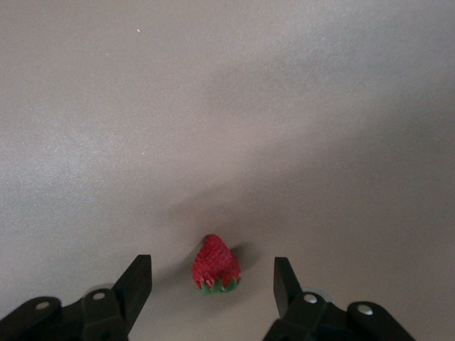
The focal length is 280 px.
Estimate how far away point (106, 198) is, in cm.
18.1
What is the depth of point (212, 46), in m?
0.167
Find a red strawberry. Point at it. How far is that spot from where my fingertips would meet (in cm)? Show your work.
Where the fingertips would meet: at (212, 277), depth ≈ 16.4 cm
Red strawberry: at (215, 269), depth ≈ 17.3 cm
Forward = object depth − fingertip depth = 17.3 − 16.4 = 0.9 cm
Right of the fingertips ≈ 0.2 cm
Down from the fingertips ≈ -0.2 cm
Distance = √(forward² + right² + down²) = √(0.9² + 0.2² + (-0.2)²) = 0.9 cm
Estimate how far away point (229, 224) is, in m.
0.190
